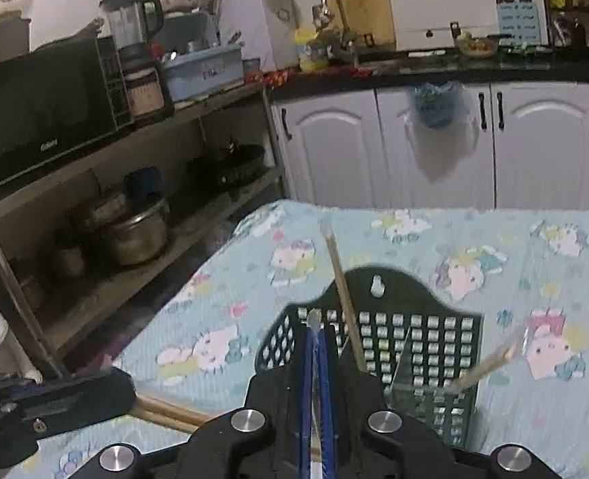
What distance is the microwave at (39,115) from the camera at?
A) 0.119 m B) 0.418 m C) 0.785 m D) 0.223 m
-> C
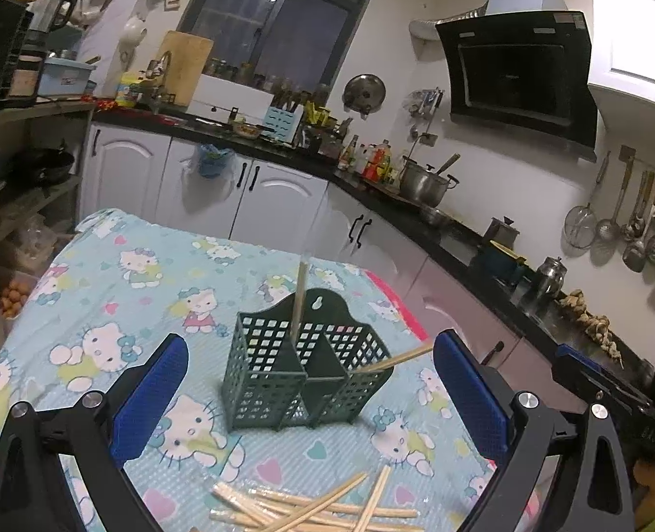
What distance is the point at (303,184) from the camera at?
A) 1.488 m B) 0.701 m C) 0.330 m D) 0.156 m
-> A
